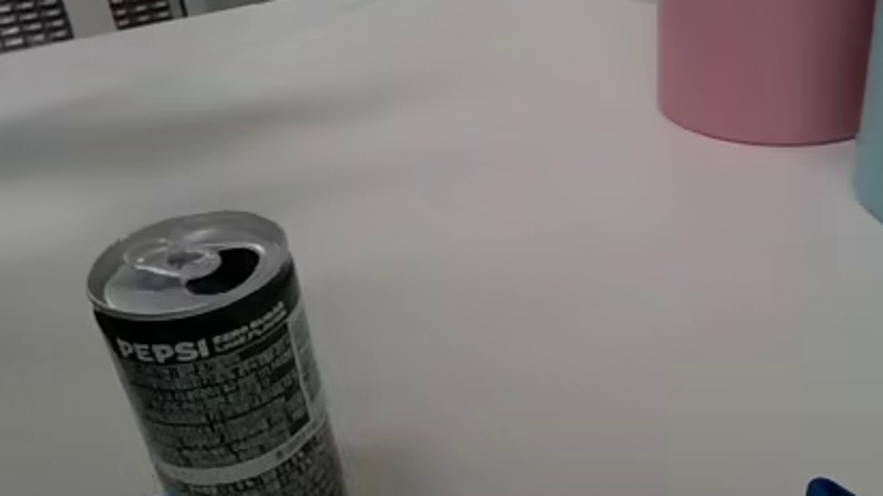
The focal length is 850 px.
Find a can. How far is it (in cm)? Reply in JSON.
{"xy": [219, 396], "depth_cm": 21.4}
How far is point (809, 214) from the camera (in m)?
0.433
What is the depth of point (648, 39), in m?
0.703
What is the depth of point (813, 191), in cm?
45.7
